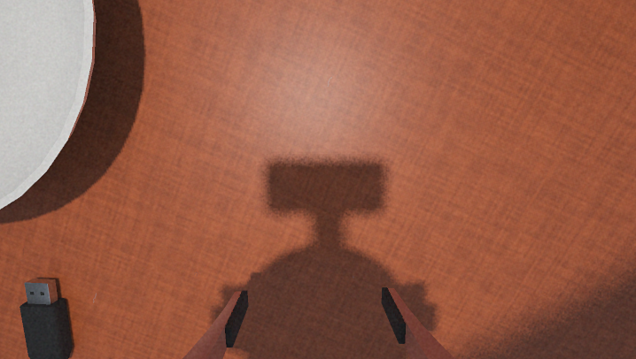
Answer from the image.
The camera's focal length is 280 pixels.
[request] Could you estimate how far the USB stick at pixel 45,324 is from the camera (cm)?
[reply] approx. 13.8 centimeters
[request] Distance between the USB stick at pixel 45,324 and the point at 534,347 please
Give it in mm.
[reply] approx. 259 millimeters
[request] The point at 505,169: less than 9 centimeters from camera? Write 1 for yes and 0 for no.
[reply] 0
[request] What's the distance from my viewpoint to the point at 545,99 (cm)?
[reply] approx. 13.1 centimeters
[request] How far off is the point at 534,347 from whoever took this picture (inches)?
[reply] approx. 5.9 inches
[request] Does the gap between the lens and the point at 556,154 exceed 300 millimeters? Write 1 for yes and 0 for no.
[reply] 0
